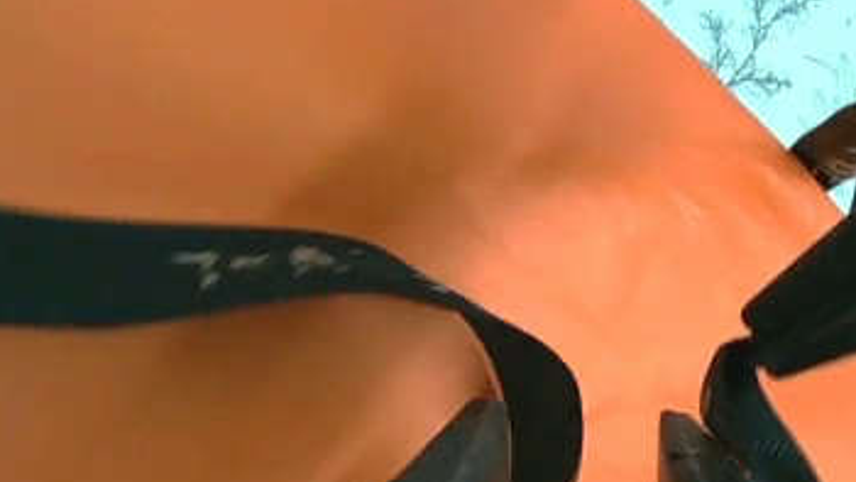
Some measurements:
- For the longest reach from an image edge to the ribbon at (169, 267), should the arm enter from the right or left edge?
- right
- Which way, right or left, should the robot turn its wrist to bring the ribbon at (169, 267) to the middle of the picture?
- left
